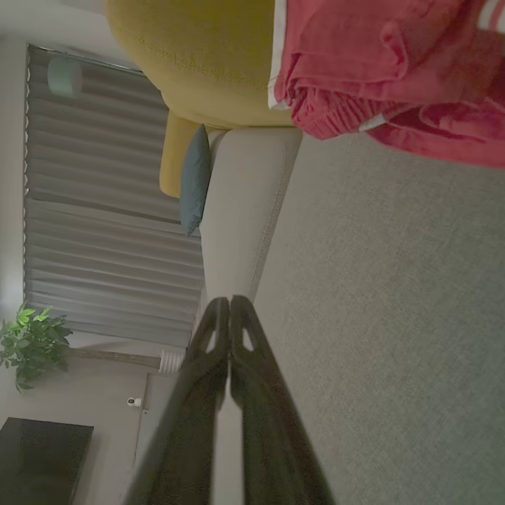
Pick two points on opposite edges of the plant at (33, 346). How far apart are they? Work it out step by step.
Real size ≈ 67.0 cm
Edges: (16, 314), (47, 370)
Size in pixels = √((47 - 16)² + (370 - 314)²) = 64 px
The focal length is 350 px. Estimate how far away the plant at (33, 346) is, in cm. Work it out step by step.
Distance from the camera = focal length × real size / size in pixels = 350 × 67.0 / 64 = 366.4 cm
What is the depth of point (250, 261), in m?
0.684
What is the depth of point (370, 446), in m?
0.193
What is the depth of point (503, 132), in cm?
13.1
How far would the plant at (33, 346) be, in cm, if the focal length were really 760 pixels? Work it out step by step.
Distance from the camera = focal length × real size / size in pixels = 760 × 67.0 / 64 = 795.6 cm
